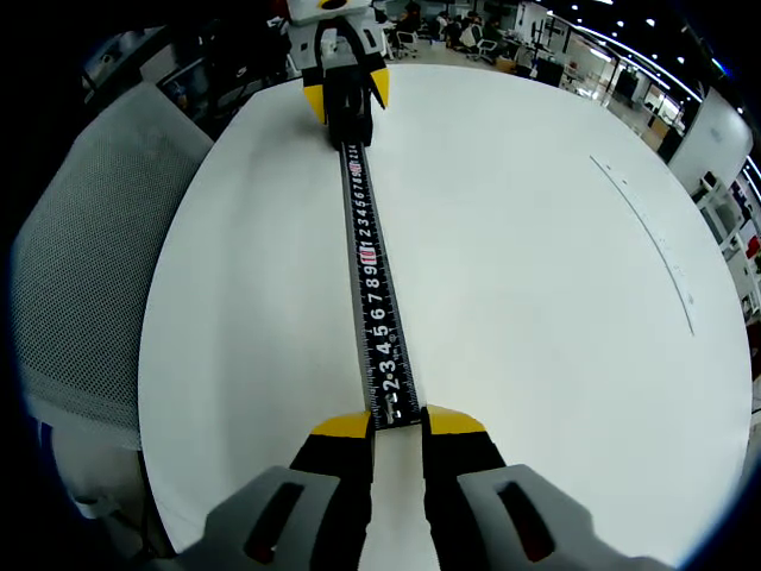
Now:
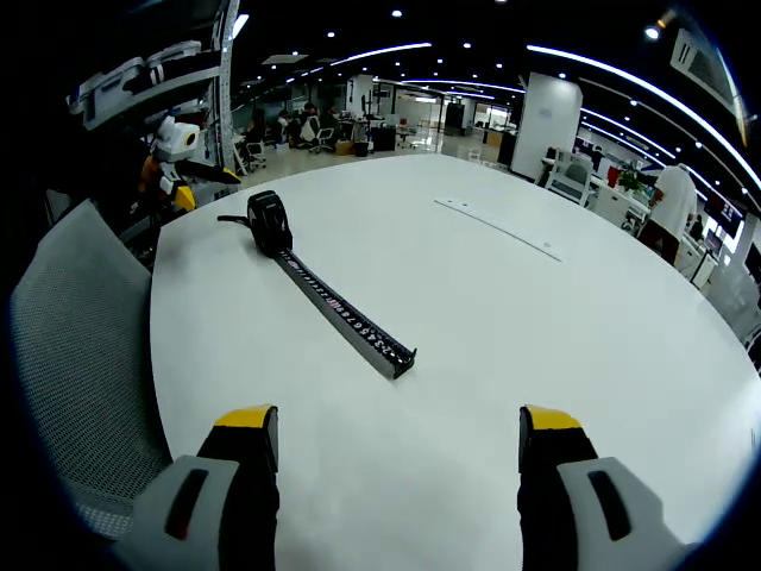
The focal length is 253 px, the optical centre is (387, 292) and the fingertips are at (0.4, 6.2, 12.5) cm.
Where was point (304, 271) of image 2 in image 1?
[363, 184]
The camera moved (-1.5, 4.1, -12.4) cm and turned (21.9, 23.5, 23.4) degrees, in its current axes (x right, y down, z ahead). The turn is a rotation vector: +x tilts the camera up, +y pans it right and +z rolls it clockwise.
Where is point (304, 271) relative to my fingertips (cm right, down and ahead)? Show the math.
Same point in image 1: (363, 184)
Lens distortion: small
Corrected for the turn = (363, 184) rotated by (-21.9, -23.5, -23.4) degrees = (229, 319)
Disparity in x = 229 − 304 = -75 px
Pixels from centre = 229 − 387 = -158 px
Depth = (focal length × move right − pixels from centre × move ahead) ÷ disparity = (253 × (-1.5) − (-158) × (-12.4)) ÷ (-75) = (-379.5 − 1959.2) ÷ (-75) = -2338.7 ÷ (-75) = 31.2 cm
Right of the camera ≈ -10.6 cm
Down from the camera ≈ -2.7 cm
From the fingertips = (right, down, depth) − fingertips = (-10.6, -2.7, 31.2) − (0.4, 6.2, 12.5) = (-11.0, -8.9, 18.7) cm
Between the fingers? no
